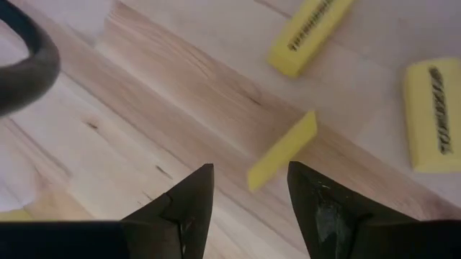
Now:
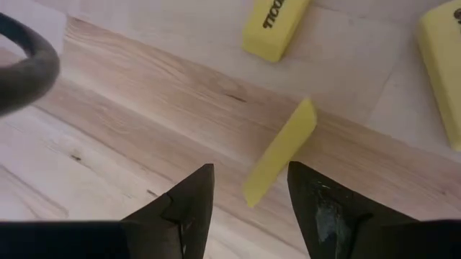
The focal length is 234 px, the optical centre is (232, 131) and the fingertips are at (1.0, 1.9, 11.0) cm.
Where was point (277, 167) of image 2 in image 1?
[278, 162]
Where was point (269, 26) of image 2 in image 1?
[294, 49]
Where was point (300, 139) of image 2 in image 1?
[302, 143]
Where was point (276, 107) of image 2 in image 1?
[284, 114]
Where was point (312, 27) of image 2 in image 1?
[327, 57]
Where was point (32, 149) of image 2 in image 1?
[50, 111]
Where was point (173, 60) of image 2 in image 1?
[205, 57]
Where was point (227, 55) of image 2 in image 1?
[252, 63]
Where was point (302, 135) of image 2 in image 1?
[304, 139]
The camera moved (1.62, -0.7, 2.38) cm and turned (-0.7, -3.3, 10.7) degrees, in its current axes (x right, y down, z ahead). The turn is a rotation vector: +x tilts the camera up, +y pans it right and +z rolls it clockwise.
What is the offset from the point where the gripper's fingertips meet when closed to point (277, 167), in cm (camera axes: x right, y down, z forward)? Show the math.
Same point in image 1: (278, 162)
Lens distortion: small
Without the rotation = (278, 162) rotated by (0.7, 3.3, -10.7) degrees = (297, 149)
Disparity in x = 297 - 277 = 20 px
Pixels from centre = 297 - 232 = 65 px
Depth = (focal length * move right - pixels from centre * move ahead) / disparity = (234 * 1.62 - 65 * 2.38) / 20 = (379.08 - 154.7) / 20 = 224.38 / 20 = 11.2 cm
Right of the camera = (x - centre x) * depth / focal length = (277 - 232) * 11.2 / 234 = 2.2 cm
Down from the camera = (y - centre y) * depth / focal length = (167 - 131) * 11.2 / 234 = 1.7 cm
From the fingertips = (right, down, depth) - fingertips = (2.2, 1.7, 11.2) - (1.0, 1.9, 11.0) = (1.2, -0.2, 0.2) cm
If I closed now, would that point be between the fingertips? yes
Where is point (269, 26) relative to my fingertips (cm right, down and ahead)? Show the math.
Same point in image 1: (294, 49)
Lens distortion: small
Without the rotation = (294, 49) rotated by (0.7, 3.3, -10.7) degrees = (292, 33)
Disparity in x = 292 - 269 = 23 px
Pixels from centre = 292 - 232 = 60 px
Depth = (focal length * move right - pixels from centre * move ahead) / disparity = (234 * 1.62 - 60 * 2.38) / 23 = (379.08 - 142.8) / 23 = 236.28 / 23 = 10.3 cm
Right of the camera = (x - centre x) * depth / focal length = (269 - 232) * 10.3 / 234 = 1.6 cm
Down from the camera = (y - centre y) * depth / focal length = (26 - 131) * 10.3 / 234 = -4.6 cm
From the fingertips = (right, down, depth) - fingertips = (1.6, -4.6, 10.3) - (1.0, 1.9, 11.0) = (0.6, -6.5, -0.7) cm
If I closed now, would that point be between the fingertips? no
